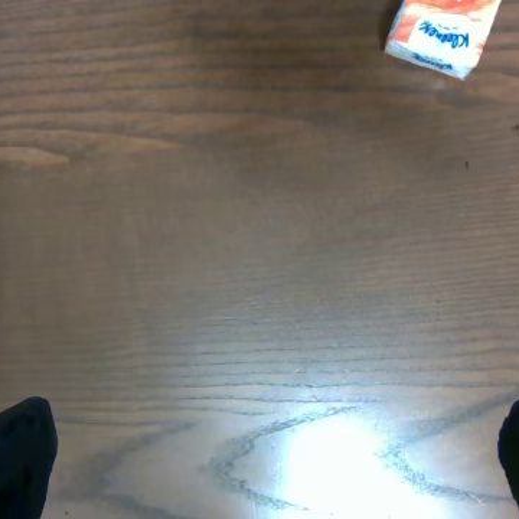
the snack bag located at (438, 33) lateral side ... Right
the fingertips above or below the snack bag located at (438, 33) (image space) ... Below
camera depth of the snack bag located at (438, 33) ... 0.266 m
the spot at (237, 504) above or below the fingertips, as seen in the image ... Below
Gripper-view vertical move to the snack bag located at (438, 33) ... Up
